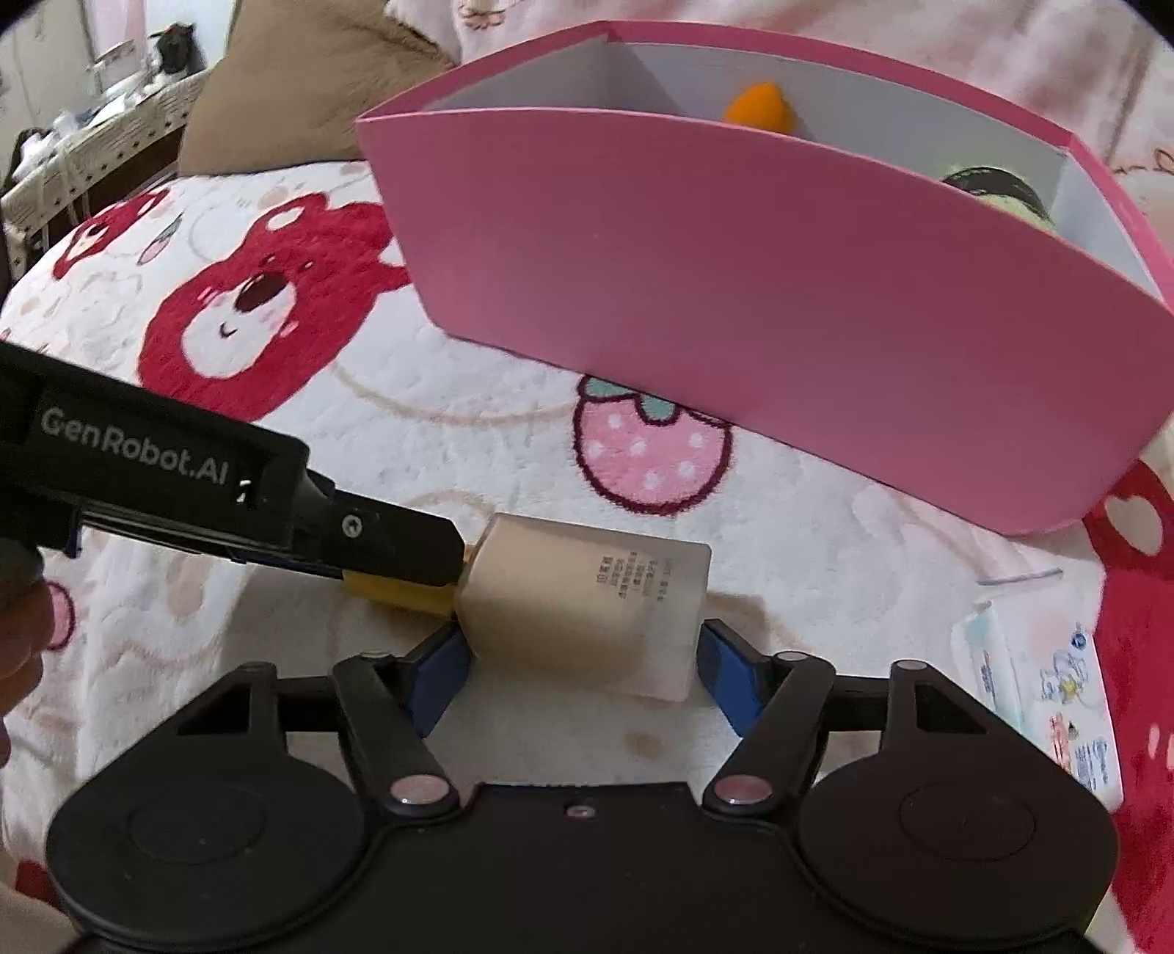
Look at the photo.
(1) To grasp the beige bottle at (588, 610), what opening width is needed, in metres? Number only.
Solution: 0.041
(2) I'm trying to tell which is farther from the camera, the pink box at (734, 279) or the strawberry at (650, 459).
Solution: strawberry
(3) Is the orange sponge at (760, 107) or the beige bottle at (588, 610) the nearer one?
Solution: beige bottle
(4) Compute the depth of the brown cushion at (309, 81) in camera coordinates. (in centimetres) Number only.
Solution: 36.4
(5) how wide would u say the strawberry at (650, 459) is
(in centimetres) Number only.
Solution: 5.6
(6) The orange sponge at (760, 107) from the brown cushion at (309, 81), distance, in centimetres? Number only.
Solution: 44.1
